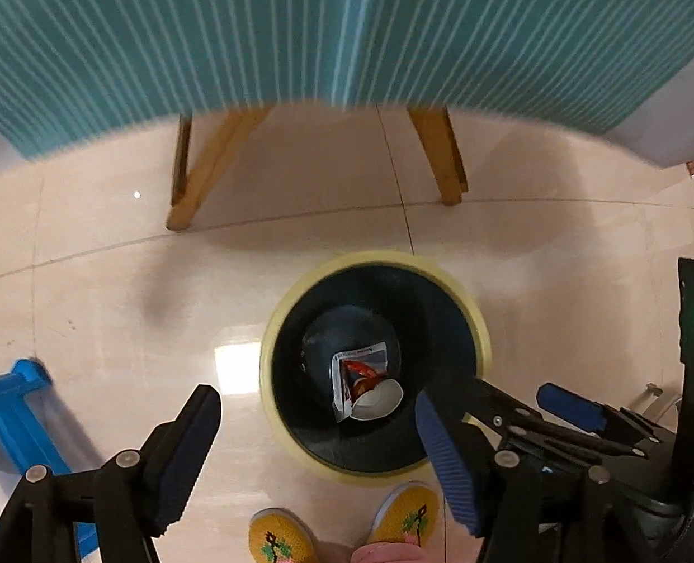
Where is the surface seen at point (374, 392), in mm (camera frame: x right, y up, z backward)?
(40, -154, -460)

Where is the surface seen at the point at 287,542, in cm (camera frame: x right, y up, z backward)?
(-8.8, -42.1, -43.3)

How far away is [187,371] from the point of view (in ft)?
1.642

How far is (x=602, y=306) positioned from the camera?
2.099 ft

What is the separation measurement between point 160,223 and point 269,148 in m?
0.239

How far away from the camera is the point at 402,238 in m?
0.594

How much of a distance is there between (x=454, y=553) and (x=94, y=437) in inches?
28.57

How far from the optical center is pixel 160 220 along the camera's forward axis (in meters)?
0.534

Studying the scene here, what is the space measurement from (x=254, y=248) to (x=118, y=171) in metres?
0.330

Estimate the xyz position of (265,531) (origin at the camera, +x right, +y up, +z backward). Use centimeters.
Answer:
(-12.5, -40.7, -44.2)

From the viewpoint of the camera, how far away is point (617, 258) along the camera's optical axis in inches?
26.58

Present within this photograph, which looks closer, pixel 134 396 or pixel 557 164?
pixel 134 396

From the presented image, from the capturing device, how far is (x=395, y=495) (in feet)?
1.609

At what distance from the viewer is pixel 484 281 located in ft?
1.934

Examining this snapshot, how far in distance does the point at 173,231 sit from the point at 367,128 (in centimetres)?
41.2

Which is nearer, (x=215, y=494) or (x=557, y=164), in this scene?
(x=215, y=494)

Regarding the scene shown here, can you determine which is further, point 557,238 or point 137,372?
point 557,238

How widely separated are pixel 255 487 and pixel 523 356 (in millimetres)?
531

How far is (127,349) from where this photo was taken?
48.8 centimetres

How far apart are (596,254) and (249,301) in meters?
0.769

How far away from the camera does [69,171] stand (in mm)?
520
